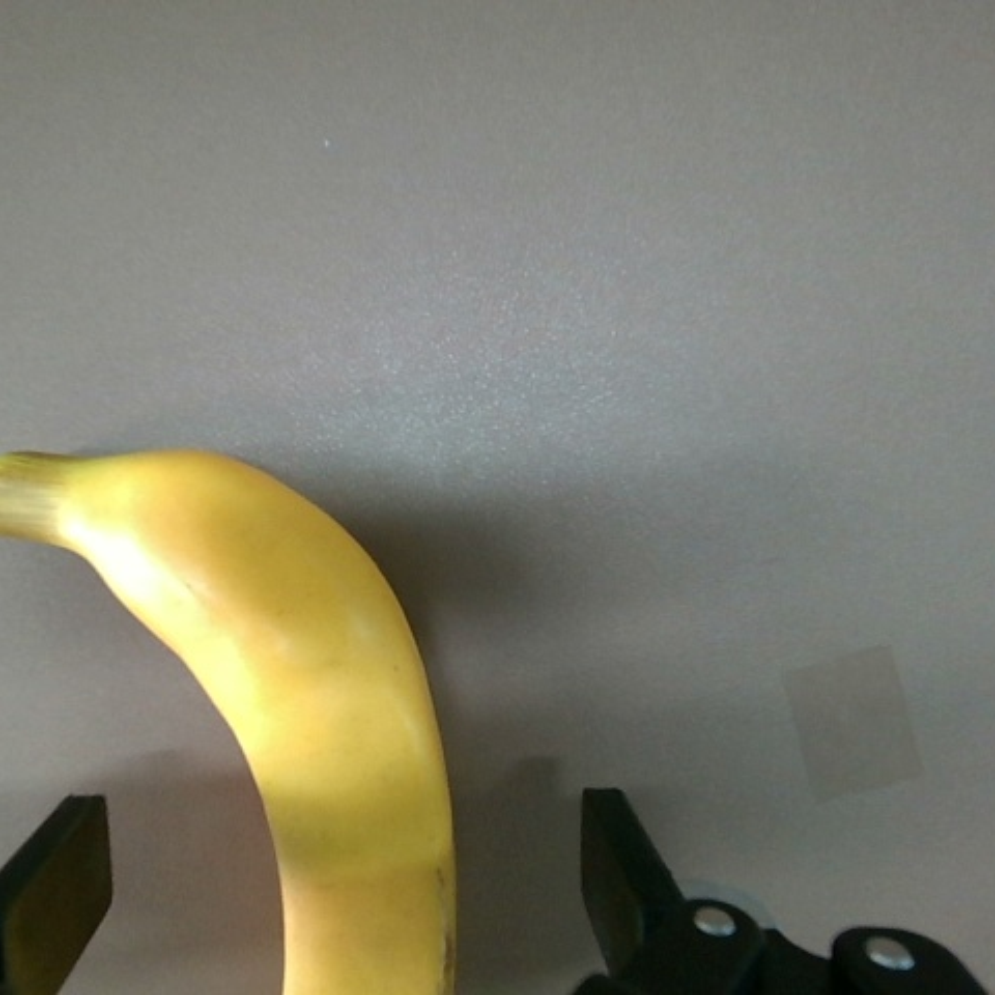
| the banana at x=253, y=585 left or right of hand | left |
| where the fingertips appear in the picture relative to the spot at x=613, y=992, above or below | above |
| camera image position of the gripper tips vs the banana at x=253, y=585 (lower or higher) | lower |
